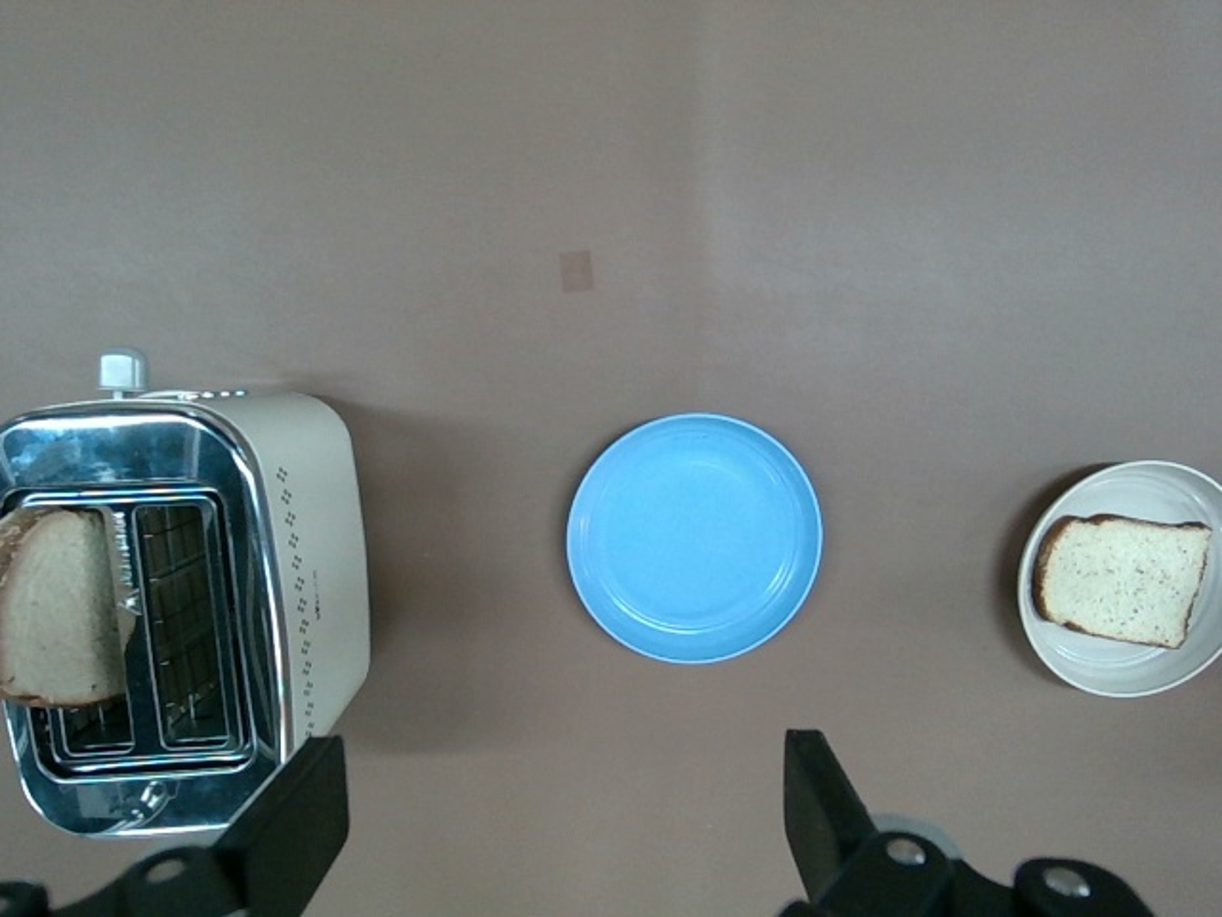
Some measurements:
How wide is the blue plate, so I know how far to open the claw? Tell me briefly. Roughly 19.9 centimetres.
For this photo, is the toaster or the top bread slice at pixel (1117,577) closer to the camera? Tell me briefly. Looks like the toaster.
What depth does the camera see the blue plate at? Tell me briefly. 58.7 centimetres or so.
